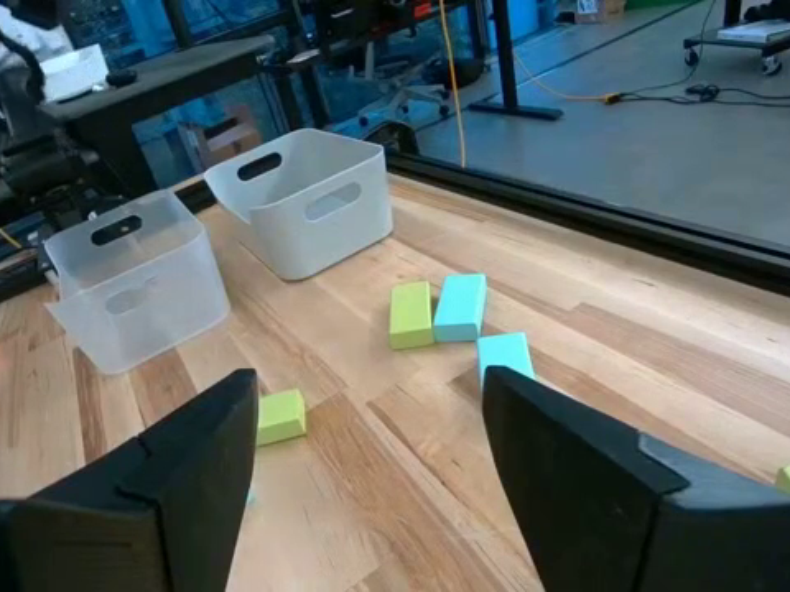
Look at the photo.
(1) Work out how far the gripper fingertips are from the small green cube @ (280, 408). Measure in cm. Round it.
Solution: Distance from the claw tips to the small green cube @ (280, 408) is estimated at 24 cm.
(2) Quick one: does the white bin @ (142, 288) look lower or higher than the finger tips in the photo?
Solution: In the photo, the white bin @ (142, 288) appears higher than the finger tips.
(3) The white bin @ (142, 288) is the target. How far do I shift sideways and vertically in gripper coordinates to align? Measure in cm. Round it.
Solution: To line the gripper up with the white bin @ (142, 288) in its own frame, it should move 16 cm to the left and 9 cm down.
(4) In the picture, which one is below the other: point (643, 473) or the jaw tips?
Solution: In the picture, point (643, 473) is below the jaw tips.
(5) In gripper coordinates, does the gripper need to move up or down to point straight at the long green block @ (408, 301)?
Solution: To aim directly at the long green block @ (408, 301), the end effector must shift, in its own frame, down.
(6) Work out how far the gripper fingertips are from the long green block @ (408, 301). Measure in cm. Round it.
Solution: Distance from the claw tips to the long green block @ (408, 301) is estimated at 29 cm.
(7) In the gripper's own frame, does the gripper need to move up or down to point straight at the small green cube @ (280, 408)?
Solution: For pointing at the small green cube @ (280, 408), the required vertical shift in the tool frame is down.
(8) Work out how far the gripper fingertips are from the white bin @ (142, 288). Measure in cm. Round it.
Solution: Distance from the claw tips to the white bin @ (142, 288) is estimated at 36 cm.
